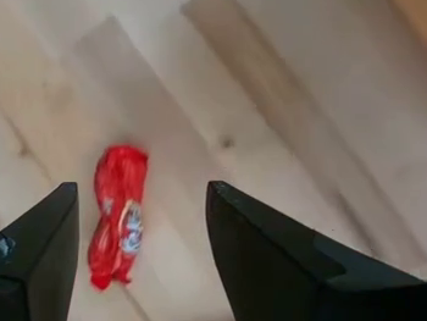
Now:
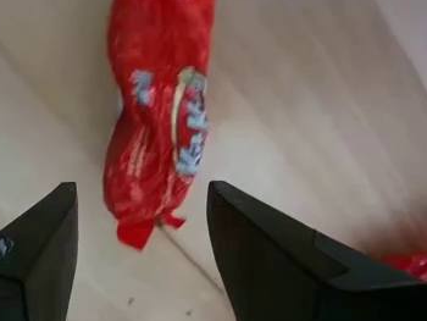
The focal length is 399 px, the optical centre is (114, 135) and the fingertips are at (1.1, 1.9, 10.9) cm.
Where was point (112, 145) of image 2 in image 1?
[95, 234]
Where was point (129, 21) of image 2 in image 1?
[103, 176]
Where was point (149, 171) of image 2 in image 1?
[108, 248]
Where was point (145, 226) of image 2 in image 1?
[106, 278]
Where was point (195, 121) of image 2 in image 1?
[132, 225]
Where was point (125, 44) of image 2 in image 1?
[101, 185]
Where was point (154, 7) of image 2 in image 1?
[114, 171]
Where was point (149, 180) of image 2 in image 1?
[108, 253]
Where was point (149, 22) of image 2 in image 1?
[112, 177]
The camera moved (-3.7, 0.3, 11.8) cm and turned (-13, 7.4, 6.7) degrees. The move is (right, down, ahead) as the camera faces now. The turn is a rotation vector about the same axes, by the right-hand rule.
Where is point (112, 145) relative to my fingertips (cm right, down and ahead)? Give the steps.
Same point in image 1: (95, 234)
Lens distortion: small
Without the rotation = (95, 234) rotated by (13, -7.4, -6.7) degrees = (50, 147)
Parallax in x = 50 − 112 = -62 px
Pixels from centre = 50 − 114 = -64 px
Depth = (focal length × move right − pixels from centre × move ahead) ÷ parallax = (399 × (-3.7) − (-64) × 11.8) ÷ (-62) = (-1476.3 − (-755.2)) ÷ (-62) = -721.1 ÷ (-62) = 11.6 cm
Right of the camera = (x − centre x) × depth ÷ focal length = (112 − 114) × 11.6 ÷ 399 = -0.1 cm
Down from the camera = (y − centre y) × depth ÷ focal length = (145 − 135) × 11.6 ÷ 399 = 0.3 cm
From the fingertips = (right, down, depth) − fingertips = (-0.1, 0.3, 11.6) − (1.1, 1.9, 10.9) = (-1.2, -1.6, 0.7) cm
Between the fingers? maybe
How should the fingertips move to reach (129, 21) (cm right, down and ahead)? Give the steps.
Same point in image 1: (103, 176)
Lens distortion: small
Without the rotation = (103, 176) rotated by (13, -7.4, -6.7) degrees = (50, 89)
Parallax in x = 50 − 129 = -79 px
Pixels from centre = 50 − 114 = -64 px
Depth = (focal length × move right − pixels from centre × move ahead) ÷ parallax = (399 × (-3.7) − (-64) × 11.8) ÷ (-79) = (-1476.3 − (-755.2)) ÷ (-79) = -721.1 ÷ (-79) = 9.1 cm
Right of the camera = (x − centre x) × depth ÷ focal length = (129 − 114) × 9.1 ÷ 399 = 0.3 cm
Down from the camera = (y − centre y) × depth ÷ focal length = (21 − 135) × 9.1 ÷ 399 = -2.6 cm
From the fingertips = (right, down, depth) − fingertips = (0.3, -2.6, 9.1) − (1.1, 1.9, 10.9) = (-0.8, -4.5, -1.8) cm
Between the fingers? no
